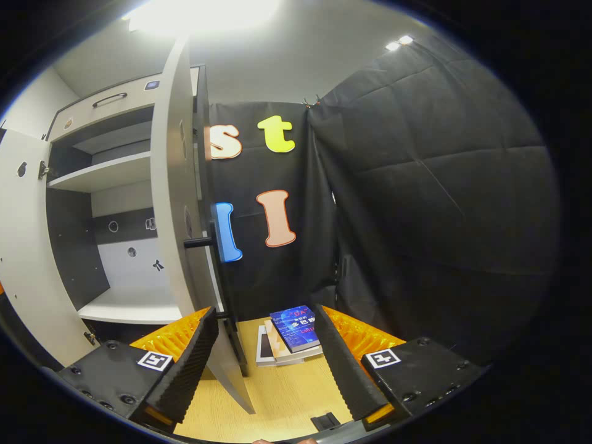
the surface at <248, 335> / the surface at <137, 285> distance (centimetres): 49
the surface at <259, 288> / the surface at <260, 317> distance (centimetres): 20
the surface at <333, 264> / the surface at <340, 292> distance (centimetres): 18
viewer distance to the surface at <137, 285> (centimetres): 49
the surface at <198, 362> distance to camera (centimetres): 7
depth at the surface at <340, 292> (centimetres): 98
